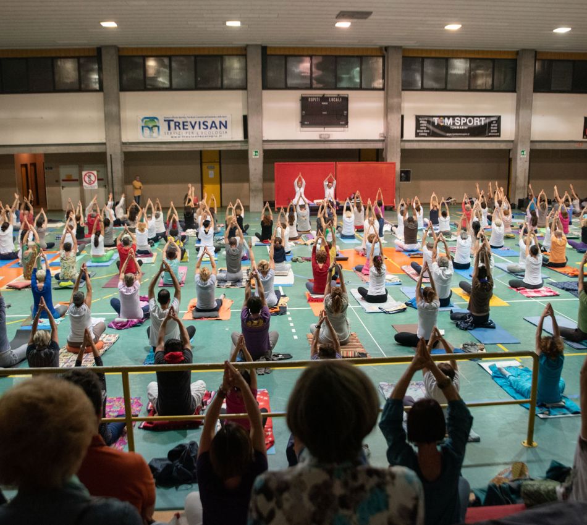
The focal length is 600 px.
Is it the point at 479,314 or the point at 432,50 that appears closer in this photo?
the point at 479,314

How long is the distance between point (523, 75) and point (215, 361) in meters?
26.8

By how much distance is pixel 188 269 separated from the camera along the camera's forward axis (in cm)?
1736

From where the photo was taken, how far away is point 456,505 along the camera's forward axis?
12.0 feet

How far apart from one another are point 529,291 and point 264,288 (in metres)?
6.54

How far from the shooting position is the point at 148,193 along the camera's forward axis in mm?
32719

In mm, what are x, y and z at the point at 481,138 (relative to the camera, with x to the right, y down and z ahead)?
(9861, -6547, 31547)

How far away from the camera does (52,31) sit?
2503cm

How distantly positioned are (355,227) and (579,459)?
2104 cm

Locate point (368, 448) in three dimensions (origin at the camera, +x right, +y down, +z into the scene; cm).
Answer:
(87, 217, 699)

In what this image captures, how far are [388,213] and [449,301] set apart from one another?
1707cm

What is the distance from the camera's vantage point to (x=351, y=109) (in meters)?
30.3

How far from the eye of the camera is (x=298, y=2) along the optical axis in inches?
808

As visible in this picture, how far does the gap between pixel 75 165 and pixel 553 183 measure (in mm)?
26856

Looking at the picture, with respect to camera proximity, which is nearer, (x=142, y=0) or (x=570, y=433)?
(x=570, y=433)

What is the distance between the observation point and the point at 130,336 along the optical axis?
455 inches

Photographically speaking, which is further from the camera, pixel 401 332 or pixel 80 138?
pixel 80 138

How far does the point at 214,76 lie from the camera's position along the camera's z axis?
29672 mm

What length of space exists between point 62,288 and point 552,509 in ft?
48.9

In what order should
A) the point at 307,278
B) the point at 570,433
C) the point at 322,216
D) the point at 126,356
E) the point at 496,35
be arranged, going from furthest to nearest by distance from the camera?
1. the point at 496,35
2. the point at 322,216
3. the point at 307,278
4. the point at 126,356
5. the point at 570,433

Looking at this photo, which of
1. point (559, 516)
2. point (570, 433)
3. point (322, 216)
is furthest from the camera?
point (322, 216)

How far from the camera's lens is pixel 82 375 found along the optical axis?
4.25 metres

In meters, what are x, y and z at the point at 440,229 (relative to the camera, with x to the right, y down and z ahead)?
(5.45, -1.23, 22.30)
